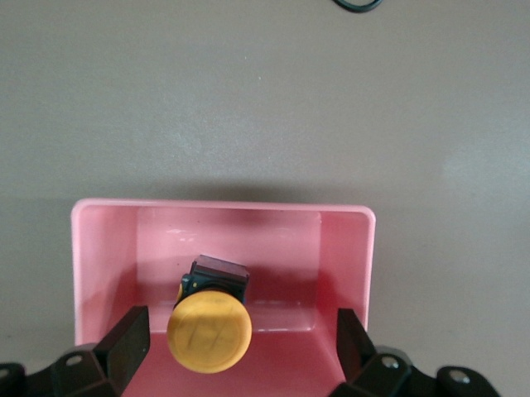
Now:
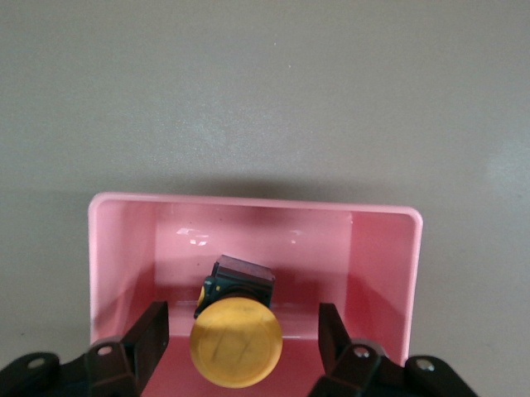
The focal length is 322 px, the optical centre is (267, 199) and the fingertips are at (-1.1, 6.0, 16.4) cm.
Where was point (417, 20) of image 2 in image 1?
[376, 34]
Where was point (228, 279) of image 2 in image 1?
[204, 276]
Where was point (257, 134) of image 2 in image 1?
[231, 141]
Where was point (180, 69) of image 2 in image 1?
[157, 81]
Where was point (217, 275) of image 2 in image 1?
[194, 273]
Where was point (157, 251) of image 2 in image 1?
[139, 253]
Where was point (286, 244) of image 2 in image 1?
[261, 243]
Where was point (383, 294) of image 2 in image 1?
[346, 286]
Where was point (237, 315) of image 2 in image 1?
[209, 306]
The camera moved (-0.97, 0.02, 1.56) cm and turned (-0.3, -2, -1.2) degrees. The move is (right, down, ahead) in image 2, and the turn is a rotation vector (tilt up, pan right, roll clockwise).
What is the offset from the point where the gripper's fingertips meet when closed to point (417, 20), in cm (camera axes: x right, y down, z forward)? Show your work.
Match in image 1: (376, 34)
Lens distortion: small
Corrected for the turn = (376, 34) rotated by (0.3, 2, 1.2) degrees = (393, 32)
Shift in x = 393 − 417 = -24 px
Pixels from centre = 393 − 267 = 126 px
Depth = (focal length × move right − pixels from centre × move ahead) ÷ shift = (322 × (-0.97) − 126 × 1.56) ÷ (-24) = (-312.34 − 196.56) ÷ (-24) = -508.9 ÷ (-24) = 21.2 cm
Right of the camera ≈ 10.1 cm
Down from the camera ≈ -12.0 cm
Offset = (right, down, depth) − fingertips = (10.1, -12.0, 21.2) − (-1.1, 6.0, 16.4) = (11.2, -18.0, 4.8) cm
Would closing now pinch that exact spot? no
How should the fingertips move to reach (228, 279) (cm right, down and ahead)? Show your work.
Match in image 1: (204, 276)
Lens distortion: small
Corrected for the turn = (204, 276) rotated by (0.3, 2, 1.2) degrees = (214, 273)
Shift in x = 214 − 228 = -14 px
Pixels from centre = 214 − 267 = -53 px
Depth = (focal length × move right − pixels from centre × move ahead) ÷ shift = (322 × (-0.97) − (-53) × 1.56) ÷ (-14) = (-312.34 − (-82.68)) ÷ (-14) = -229.66 ÷ (-14) = 16.4 cm
Right of the camera = (x − centre x) × depth ÷ focal length = (228 − 267) × 16.4 ÷ 322 = -2.0 cm
Down from the camera = (y − centre y) × depth ÷ focal length = (279 − 199) × 16.4 ÷ 322 = 4.1 cm
Offset = (right, down, depth) − fingertips = (-2.0, 4.1, 16.4) − (-1.1, 6.0, 16.4) = (-0.9, -1.9, 0.0) cm
Would closing now pinch that exact spot? no
